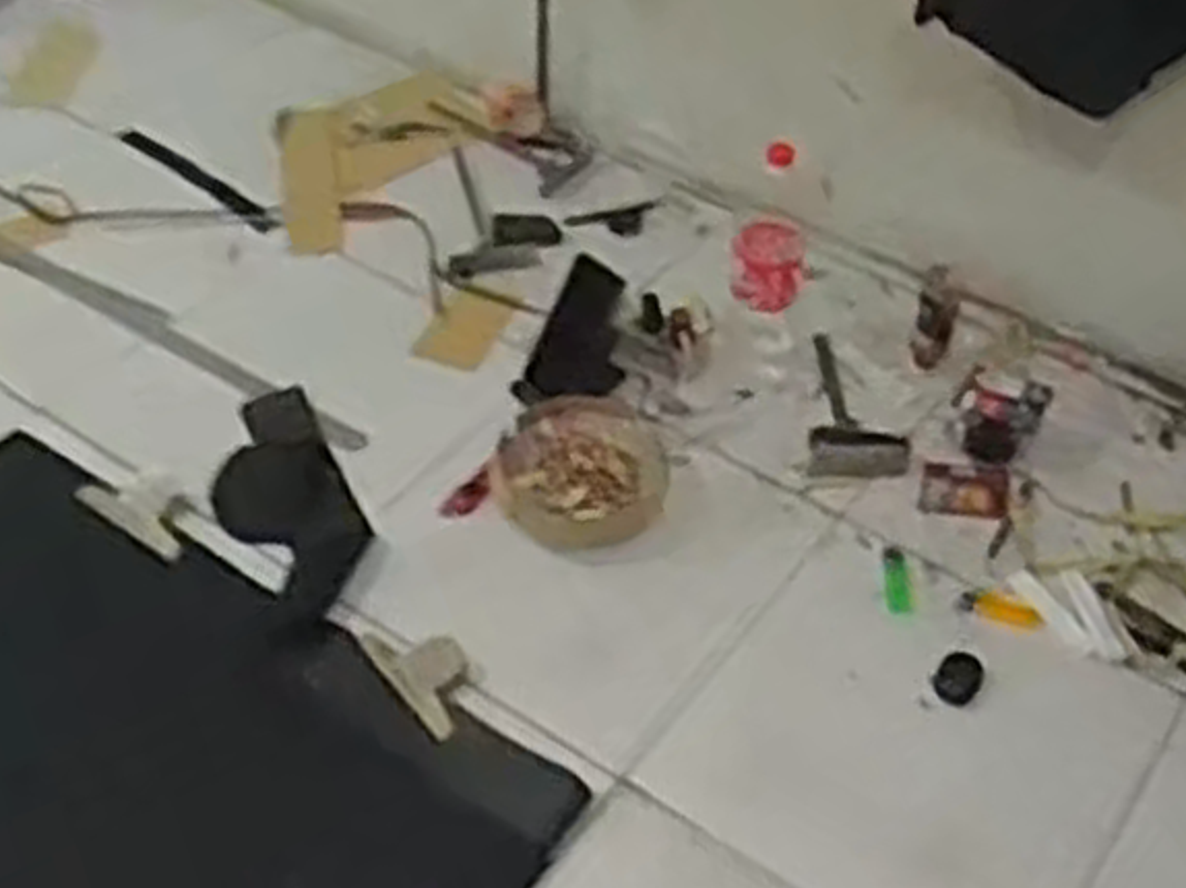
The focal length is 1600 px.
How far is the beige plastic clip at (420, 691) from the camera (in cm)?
149.0
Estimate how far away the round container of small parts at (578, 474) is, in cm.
168.3
